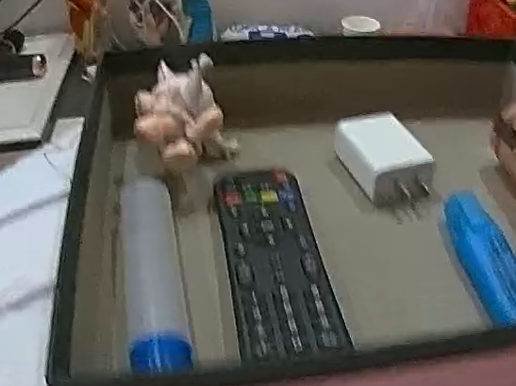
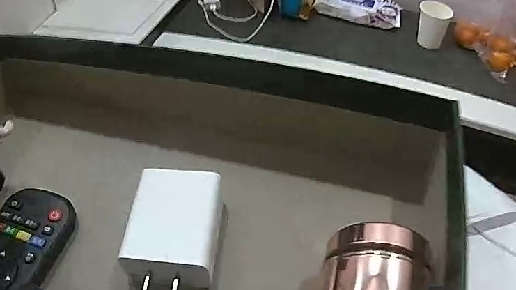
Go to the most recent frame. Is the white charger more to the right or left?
left
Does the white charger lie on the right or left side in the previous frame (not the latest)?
right
